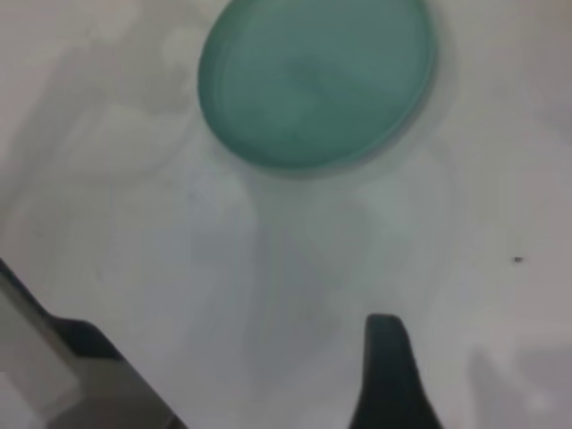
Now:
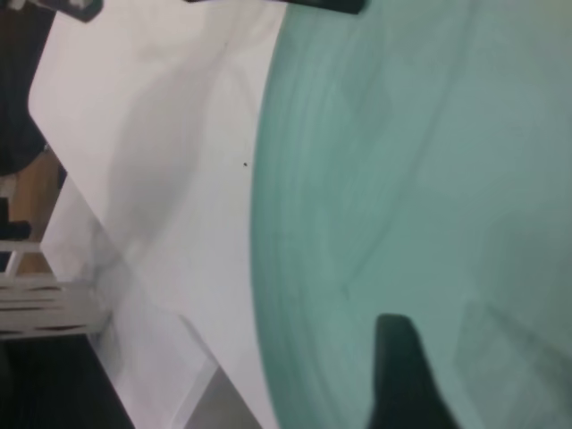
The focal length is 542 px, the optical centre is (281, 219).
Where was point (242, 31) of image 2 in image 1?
[174, 83]
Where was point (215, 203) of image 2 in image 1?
[135, 219]
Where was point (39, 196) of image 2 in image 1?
out of view
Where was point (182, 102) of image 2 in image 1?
[104, 133]
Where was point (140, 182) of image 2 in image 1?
[44, 201]
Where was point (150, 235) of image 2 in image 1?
[52, 249]
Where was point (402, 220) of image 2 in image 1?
[310, 232]
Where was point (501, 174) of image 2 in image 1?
[382, 202]
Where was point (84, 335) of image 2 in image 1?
out of view
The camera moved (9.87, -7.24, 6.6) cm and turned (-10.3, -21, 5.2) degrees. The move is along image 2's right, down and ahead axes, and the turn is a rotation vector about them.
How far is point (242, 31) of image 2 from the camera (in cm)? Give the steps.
Same point in image 1: (174, 83)
Lens distortion: small
Corrected for the turn = (174, 83) rotated by (10.3, 21, -5.2) degrees = (357, -24)
Disparity in x = 357 − 242 = 115 px
Pixels from centre = 357 − 281 = 76 px
Depth = (focal length × move right − pixels from centre × move ahead) ÷ disparity = (542 × 9.87 − 76 × 6.6) ÷ 115 = (5349.54 − 501.6) ÷ 115 = 4847.94 ÷ 115 = 42.2 cm
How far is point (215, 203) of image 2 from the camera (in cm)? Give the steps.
Same point in image 1: (135, 219)
Lens distortion: small
Corrected for the turn = (135, 219) rotated by (10.3, 21, -5.2) degrees = (333, 125)
Disparity in x = 333 − 215 = 118 px
Pixels from centre = 333 − 281 = 52 px
Depth = (focal length × move right − pixels from centre × move ahead) ÷ disparity = (542 × 9.87 − 52 × 6.6) ÷ 118 = (5349.54 − 343.2) ÷ 118 = 5006.34 ÷ 118 = 42.4 cm
